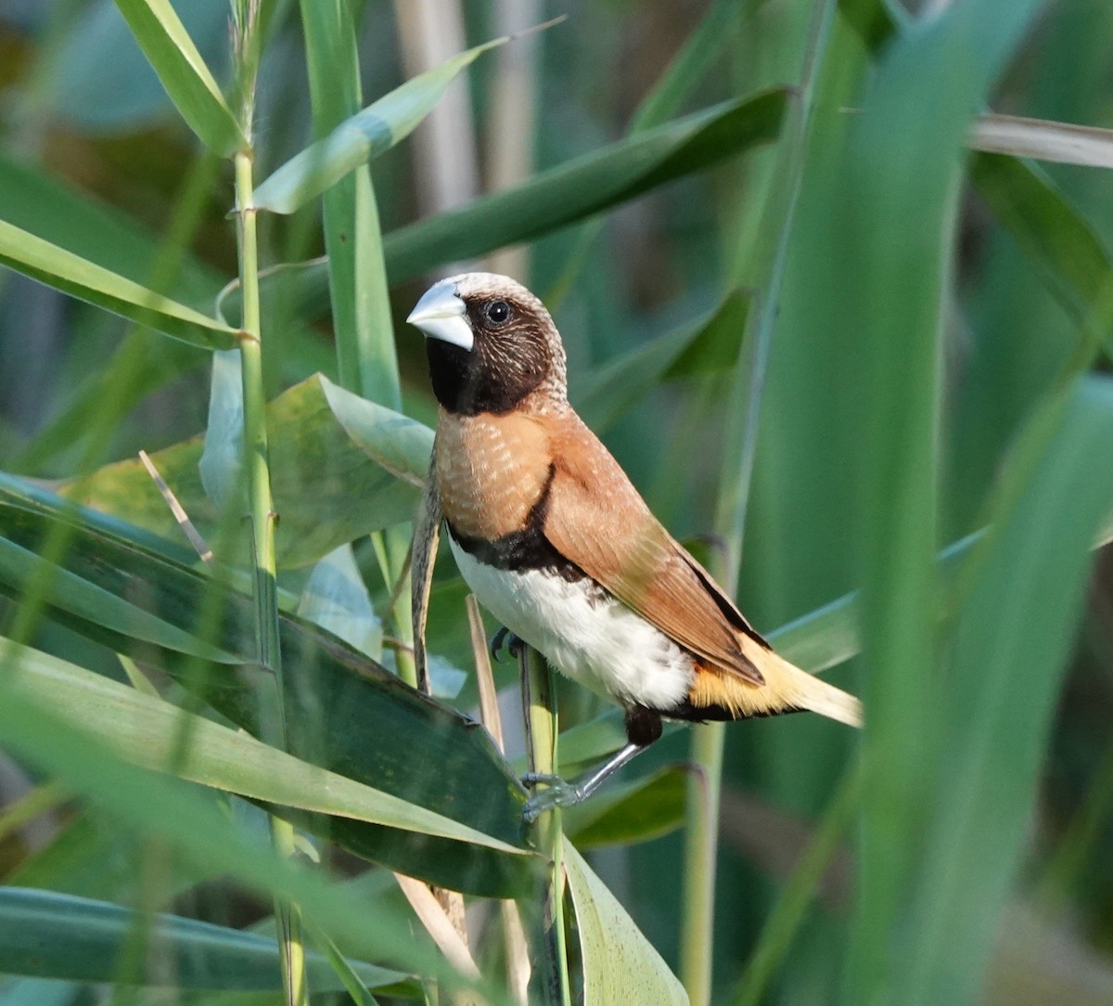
[request] Report the depth value at the bird @ (580, 539). (Unit: centimetres)
[reply] 36.2 cm.
[request] Less than 20 cm between the lens and the sunlit leaf @ (566, 192)?
[reply] No.
[request] How far is the point at (107, 565) from where the picture was taken? (Unit: centimetres)
[reply] 29.0 cm.
